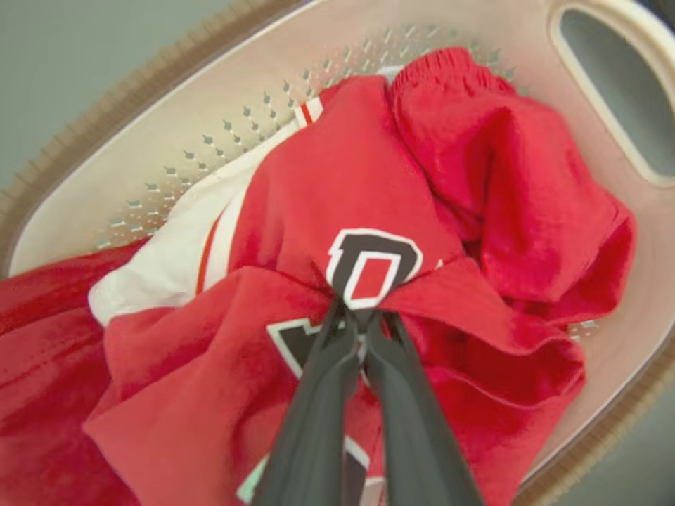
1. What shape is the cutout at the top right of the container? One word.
Oval
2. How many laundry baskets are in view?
There is one laundry basket.
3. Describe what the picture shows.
A gripper reaches down over red and white clothes with black and white lettering in a pale perforated laundry basket.
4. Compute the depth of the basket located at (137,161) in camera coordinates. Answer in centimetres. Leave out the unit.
17.6
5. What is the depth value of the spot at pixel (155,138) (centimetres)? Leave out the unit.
17.4
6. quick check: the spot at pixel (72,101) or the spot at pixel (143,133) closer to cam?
spot at pixel (143,133)
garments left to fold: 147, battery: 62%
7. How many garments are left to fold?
147 garments
